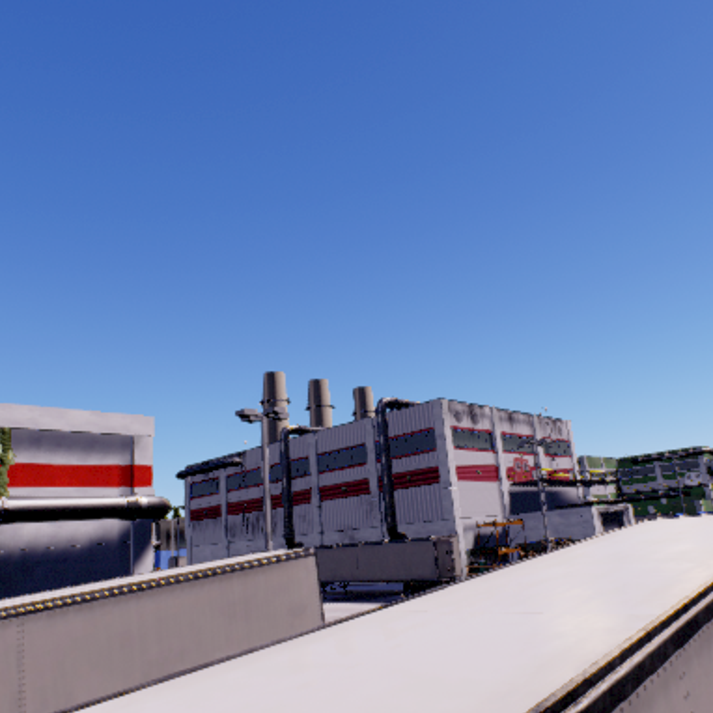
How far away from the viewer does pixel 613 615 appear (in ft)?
13.0

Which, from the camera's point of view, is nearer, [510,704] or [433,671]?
[510,704]

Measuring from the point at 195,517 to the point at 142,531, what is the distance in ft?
158

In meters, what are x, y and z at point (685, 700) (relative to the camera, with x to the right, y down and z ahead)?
(2.09, 2.20, 3.55)

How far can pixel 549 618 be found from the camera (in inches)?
163

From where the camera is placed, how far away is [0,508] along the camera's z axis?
23.3 m

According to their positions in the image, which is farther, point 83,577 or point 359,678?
point 83,577

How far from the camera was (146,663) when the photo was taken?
42.2 feet

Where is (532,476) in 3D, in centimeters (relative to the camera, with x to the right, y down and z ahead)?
(1776, 1249, 5819)

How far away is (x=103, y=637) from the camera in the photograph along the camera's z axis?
12424 millimetres

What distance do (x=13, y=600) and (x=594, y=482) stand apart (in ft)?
191

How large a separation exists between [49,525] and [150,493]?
4.55m

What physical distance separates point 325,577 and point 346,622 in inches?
1714

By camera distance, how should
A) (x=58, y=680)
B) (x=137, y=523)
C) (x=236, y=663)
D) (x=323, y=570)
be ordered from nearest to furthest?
(x=236, y=663), (x=58, y=680), (x=137, y=523), (x=323, y=570)

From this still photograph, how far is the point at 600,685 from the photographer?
9.39ft

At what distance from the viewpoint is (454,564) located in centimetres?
3864

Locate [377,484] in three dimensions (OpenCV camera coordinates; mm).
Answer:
(2086, 12023, 53422)

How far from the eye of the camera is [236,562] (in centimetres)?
1506

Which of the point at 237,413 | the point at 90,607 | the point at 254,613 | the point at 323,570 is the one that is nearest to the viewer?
the point at 90,607

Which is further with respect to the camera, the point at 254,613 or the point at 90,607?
the point at 254,613

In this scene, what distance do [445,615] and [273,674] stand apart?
1680 millimetres

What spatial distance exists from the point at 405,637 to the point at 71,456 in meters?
26.4

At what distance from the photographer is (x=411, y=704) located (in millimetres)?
2782
